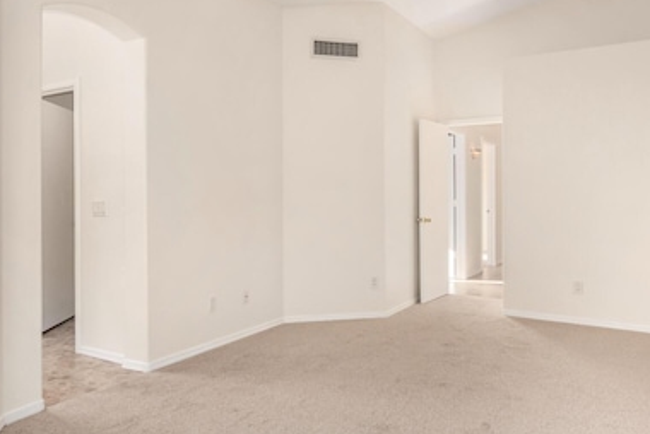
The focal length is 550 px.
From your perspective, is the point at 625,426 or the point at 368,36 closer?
the point at 625,426

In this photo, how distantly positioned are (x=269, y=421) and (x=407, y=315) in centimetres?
276

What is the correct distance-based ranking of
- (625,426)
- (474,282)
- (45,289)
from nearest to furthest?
(625,426), (45,289), (474,282)

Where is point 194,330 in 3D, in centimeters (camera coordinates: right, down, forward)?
(-100, 86, 422)

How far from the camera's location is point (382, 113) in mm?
5345

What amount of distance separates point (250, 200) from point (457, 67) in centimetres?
333

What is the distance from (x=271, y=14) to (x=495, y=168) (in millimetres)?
5800

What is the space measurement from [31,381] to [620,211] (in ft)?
15.7

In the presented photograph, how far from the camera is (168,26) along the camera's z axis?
3892mm

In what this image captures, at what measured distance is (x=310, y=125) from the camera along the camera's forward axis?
519 cm

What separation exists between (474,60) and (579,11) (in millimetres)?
1188

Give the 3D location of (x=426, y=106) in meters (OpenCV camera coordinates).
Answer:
(1.20, -1.31, 6.47)

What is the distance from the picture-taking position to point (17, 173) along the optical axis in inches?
115

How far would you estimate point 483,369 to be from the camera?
3886mm

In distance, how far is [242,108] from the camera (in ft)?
15.3

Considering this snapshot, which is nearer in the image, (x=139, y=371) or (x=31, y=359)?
(x=31, y=359)

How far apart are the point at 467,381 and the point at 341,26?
3396 mm

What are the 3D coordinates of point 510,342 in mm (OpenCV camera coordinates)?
(1515, 1021, 4607)

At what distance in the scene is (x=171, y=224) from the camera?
3.99 metres

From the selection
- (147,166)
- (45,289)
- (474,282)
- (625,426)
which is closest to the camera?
(625,426)

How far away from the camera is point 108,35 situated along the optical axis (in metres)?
4.00

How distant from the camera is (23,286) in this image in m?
2.97

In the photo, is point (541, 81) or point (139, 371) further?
point (541, 81)
